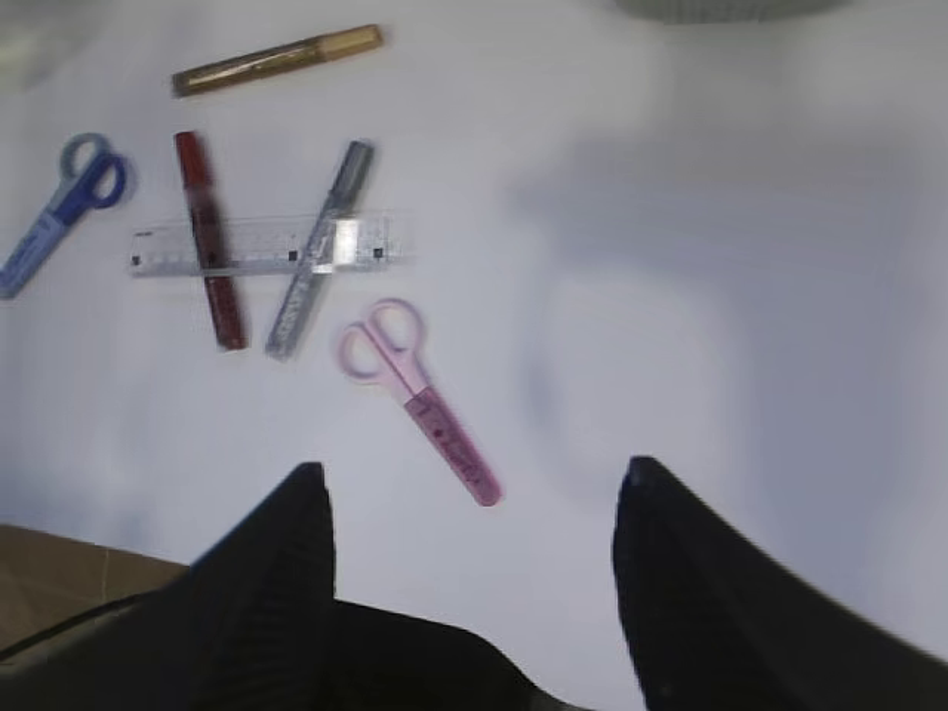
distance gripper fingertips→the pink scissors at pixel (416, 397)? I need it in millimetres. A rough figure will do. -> Something like 268 mm.
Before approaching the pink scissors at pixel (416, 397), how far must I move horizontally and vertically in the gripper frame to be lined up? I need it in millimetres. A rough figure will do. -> It's 24 mm to the left and 121 mm down.
